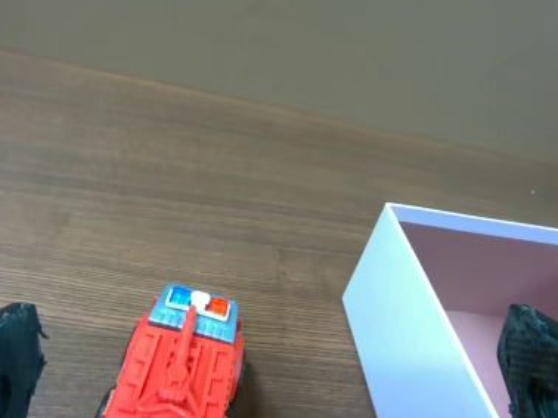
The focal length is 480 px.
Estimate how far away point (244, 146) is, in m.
0.52
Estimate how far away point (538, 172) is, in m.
0.66
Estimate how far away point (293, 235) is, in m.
0.41
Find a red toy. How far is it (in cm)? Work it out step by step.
Position in the image: (180, 365)
Edge pixels: (127, 349), (237, 383)
Size in pixels = sqrt((237 - 127)^2 + (383 - 349)^2) = 115 px
Physical size ≈ 4.9 cm
Depth = focal length * physical size / size in pixels = 480 * 4.9 / 115 = 20.5 cm
